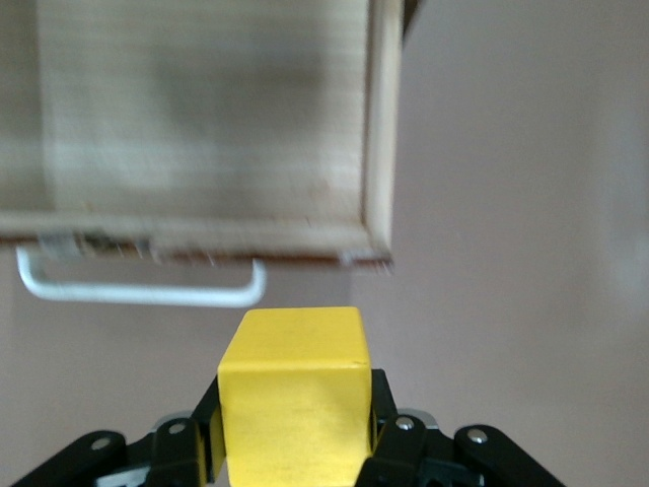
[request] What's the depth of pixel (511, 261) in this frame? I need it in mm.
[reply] It's about 412 mm away.
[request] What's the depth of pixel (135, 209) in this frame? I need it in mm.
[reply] It's about 301 mm away.
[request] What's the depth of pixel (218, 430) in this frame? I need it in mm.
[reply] It's about 130 mm away.
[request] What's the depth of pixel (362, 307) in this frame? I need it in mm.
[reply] It's about 410 mm away.
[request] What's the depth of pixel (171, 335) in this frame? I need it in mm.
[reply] It's about 405 mm away.
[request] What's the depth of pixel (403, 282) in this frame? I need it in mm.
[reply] It's about 410 mm away.
